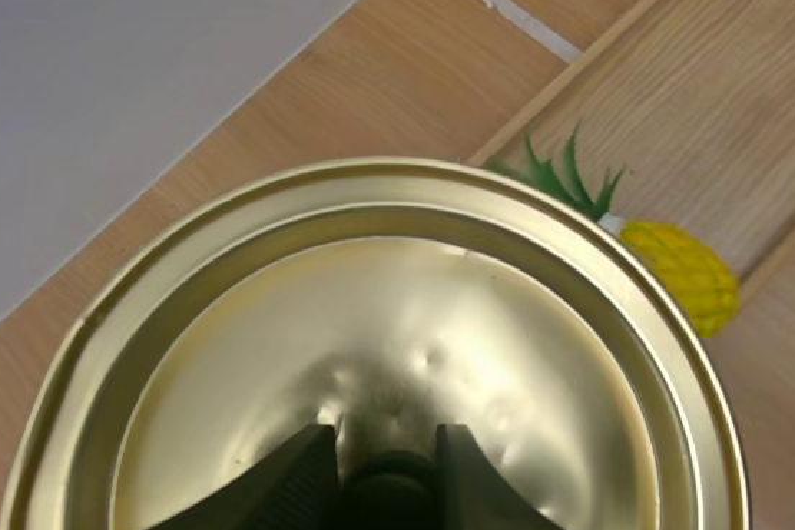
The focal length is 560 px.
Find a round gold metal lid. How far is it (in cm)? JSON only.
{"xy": [384, 300], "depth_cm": 14.6}
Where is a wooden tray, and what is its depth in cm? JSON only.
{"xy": [747, 125], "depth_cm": 31.9}
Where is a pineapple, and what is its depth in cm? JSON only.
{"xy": [702, 285], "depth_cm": 24.2}
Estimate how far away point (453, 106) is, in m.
0.350
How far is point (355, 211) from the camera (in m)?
0.142
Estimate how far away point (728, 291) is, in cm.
24.5
